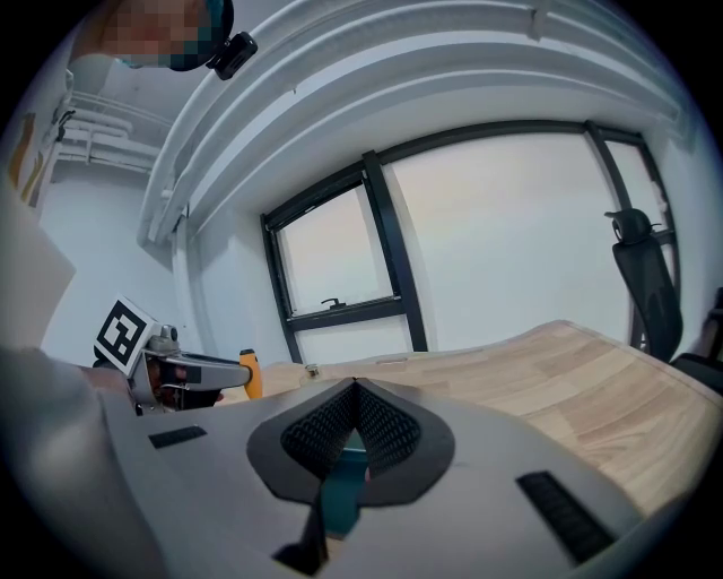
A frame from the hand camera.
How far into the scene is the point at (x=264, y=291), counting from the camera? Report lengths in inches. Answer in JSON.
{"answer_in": 40.5}
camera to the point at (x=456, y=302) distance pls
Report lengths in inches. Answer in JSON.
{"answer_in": 31.5}
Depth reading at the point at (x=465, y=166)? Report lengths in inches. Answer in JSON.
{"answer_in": 27.5}
